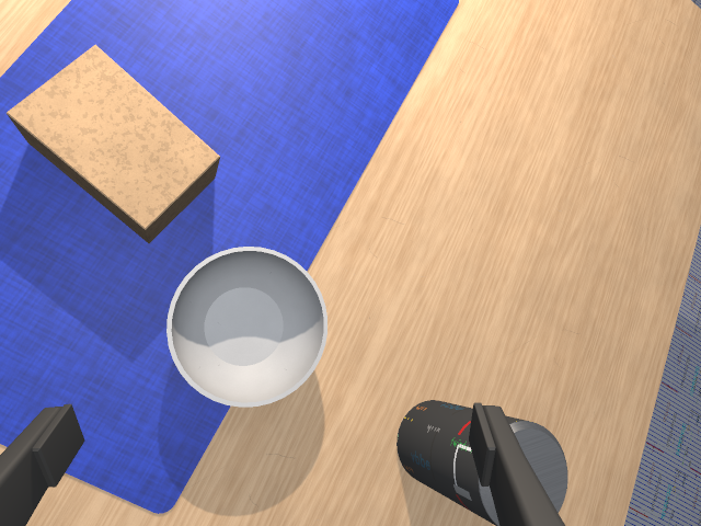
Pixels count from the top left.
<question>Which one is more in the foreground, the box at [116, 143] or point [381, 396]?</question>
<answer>The nearer one is the box at [116, 143].</answer>
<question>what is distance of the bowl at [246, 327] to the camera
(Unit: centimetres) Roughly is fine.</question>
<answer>About 36 cm from the camera.</answer>
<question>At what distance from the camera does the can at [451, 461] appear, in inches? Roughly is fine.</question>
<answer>Estimated at 12 in.</answer>
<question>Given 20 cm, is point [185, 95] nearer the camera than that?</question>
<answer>Nope.</answer>
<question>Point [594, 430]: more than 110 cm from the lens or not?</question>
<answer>Nope.</answer>
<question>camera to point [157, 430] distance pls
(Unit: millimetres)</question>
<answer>Roughly 337 mm.</answer>
